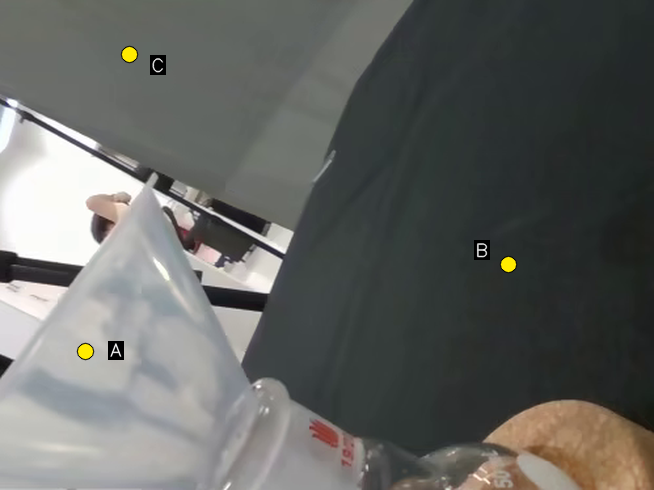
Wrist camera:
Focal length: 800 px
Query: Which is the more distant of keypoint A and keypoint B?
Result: Keypoint B
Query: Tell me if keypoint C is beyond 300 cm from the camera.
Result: No
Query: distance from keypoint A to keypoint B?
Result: 21.4 cm
